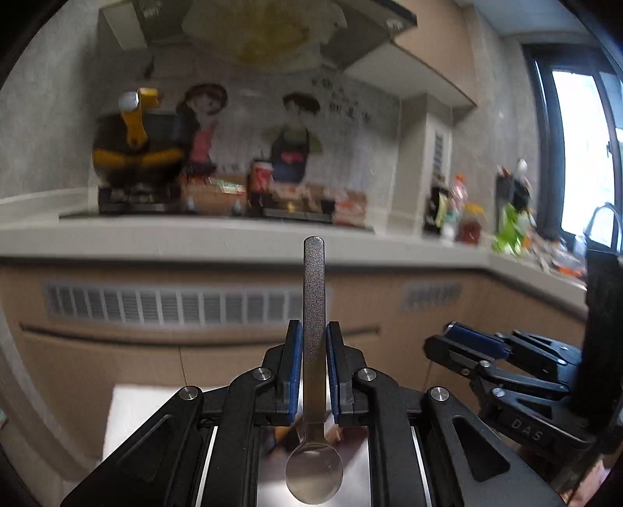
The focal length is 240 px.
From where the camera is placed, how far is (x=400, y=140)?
1013mm

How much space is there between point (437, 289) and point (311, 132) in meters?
0.758

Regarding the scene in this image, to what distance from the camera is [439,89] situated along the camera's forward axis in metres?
0.739

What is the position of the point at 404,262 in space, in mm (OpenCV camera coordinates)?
(190, -3, 471)

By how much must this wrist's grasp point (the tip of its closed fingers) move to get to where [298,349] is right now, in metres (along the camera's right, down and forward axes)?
(-0.006, 0.004, -0.028)

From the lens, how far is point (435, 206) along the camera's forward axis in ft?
2.921

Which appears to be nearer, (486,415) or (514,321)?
(486,415)

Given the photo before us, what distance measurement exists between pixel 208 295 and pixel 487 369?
0.376 metres

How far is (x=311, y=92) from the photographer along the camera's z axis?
2.687ft

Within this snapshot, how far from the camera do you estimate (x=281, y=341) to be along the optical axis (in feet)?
1.476

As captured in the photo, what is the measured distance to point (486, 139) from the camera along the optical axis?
2.457 feet

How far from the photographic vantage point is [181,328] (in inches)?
14.05

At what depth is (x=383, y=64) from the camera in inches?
26.95

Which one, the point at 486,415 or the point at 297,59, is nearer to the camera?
the point at 486,415

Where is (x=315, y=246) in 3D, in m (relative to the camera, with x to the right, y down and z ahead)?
(0.002, -0.010, 0.141)

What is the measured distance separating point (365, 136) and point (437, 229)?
526 millimetres

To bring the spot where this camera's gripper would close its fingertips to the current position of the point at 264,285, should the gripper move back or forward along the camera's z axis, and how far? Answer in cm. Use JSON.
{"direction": "forward", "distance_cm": 26.5}

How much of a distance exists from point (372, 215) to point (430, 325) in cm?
63.2

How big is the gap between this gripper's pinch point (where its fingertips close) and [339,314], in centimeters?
35.5

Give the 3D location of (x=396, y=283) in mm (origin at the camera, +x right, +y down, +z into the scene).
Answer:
(189, 45, 516)

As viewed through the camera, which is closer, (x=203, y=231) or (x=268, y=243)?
(x=203, y=231)

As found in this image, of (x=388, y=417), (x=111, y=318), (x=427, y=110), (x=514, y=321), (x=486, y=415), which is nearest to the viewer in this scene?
(x=388, y=417)

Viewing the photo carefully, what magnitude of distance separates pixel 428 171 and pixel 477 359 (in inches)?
40.02

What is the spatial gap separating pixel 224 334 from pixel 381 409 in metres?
0.384

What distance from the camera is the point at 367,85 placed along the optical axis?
886 mm

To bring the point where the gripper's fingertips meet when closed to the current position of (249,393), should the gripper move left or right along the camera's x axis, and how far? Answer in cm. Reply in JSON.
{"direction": "left", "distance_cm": 2.0}

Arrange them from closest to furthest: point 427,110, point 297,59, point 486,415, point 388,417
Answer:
1. point 388,417
2. point 486,415
3. point 297,59
4. point 427,110
